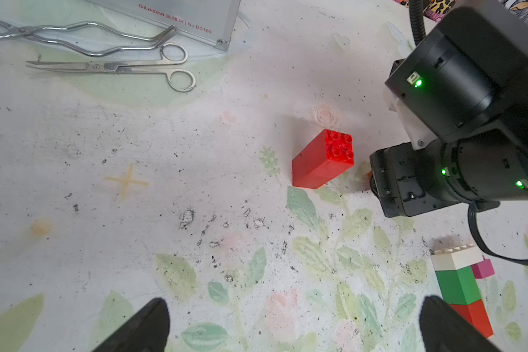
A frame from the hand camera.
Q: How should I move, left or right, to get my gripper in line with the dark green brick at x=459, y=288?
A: right
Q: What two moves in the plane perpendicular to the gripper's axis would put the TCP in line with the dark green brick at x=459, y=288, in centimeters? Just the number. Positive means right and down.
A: [20.3, 18.9]
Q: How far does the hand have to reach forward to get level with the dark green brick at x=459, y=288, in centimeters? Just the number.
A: 16.5
